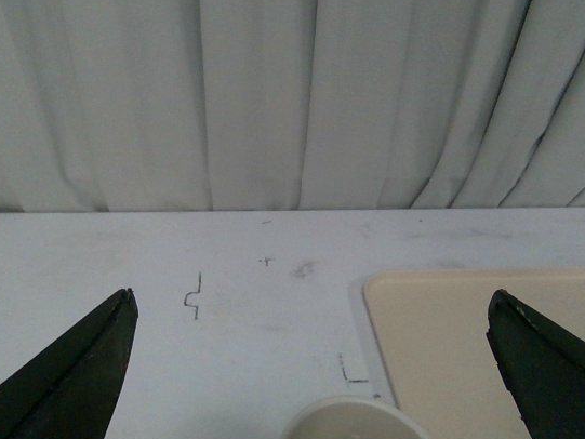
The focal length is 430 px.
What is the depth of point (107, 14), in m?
0.435
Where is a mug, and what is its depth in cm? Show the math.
Location: (356, 429)
Edge pixels: (290, 425), (417, 425)
Size in the image = 417 - 290 = 127 px
Physical size ≈ 7.5 cm
Distance = focal length × physical size / size in the image = 430 × 7.5 / 127 = 25.4 cm
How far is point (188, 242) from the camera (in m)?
0.547
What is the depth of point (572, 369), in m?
0.075
